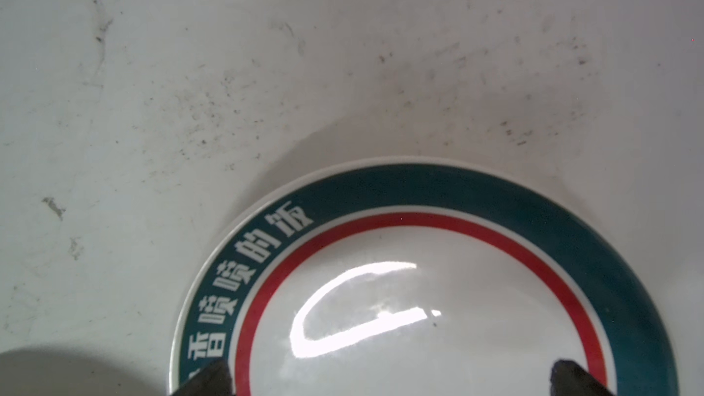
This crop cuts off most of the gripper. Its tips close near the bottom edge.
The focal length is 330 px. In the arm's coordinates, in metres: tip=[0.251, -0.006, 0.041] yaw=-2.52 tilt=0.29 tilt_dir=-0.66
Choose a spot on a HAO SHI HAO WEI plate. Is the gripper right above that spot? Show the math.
HAO SHI HAO WEI plate: pixel (393, 299)
Where the gripper would land: (394, 306)
Gap right in the picture ~ 0.000 m
Gap up in the picture ~ 0.003 m
Picture right, in the arm's axes = (cos(yaw), sin(yaw)) = (cos(-2.52), sin(-2.52)) = (-0.813, -0.582)
Picture up, in the arm's axes = (-sin(yaw), cos(yaw)) = (0.582, -0.813)
Move = gap right * picture right + gap up * picture up = 0.000 * (-0.813, -0.582) + 0.003 * (0.582, -0.813) = (0.002, -0.002) m
Goal = tip + move = (0.251, -0.006) + (0.002, -0.002) = (0.253, -0.008) m
Length of the move = sqrt(0.002**2 + (-0.002)**2) = 0.003 m
Lined up (within 0.02 m)? 0.003 < 0.02, so yes
